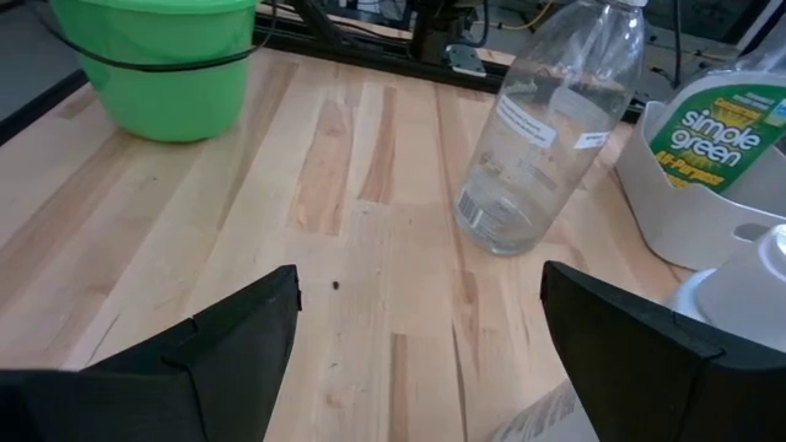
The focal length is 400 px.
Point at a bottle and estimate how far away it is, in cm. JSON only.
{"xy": [566, 92], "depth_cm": 24.5}
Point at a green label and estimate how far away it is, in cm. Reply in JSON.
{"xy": [727, 123], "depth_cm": 39.5}
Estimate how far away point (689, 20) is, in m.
4.52
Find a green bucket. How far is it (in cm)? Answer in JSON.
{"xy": [173, 106], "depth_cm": 32.0}
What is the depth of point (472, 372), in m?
0.26
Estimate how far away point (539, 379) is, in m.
0.26
